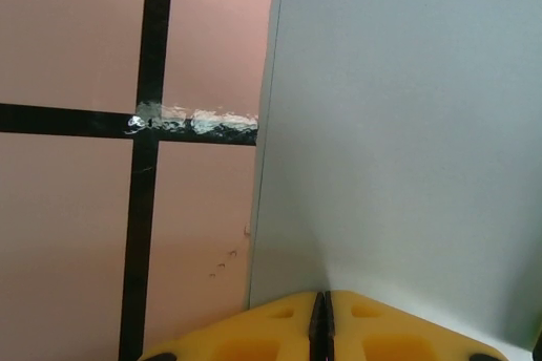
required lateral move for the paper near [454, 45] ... right
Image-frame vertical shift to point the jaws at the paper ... up
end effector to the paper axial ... 3.3 centimetres
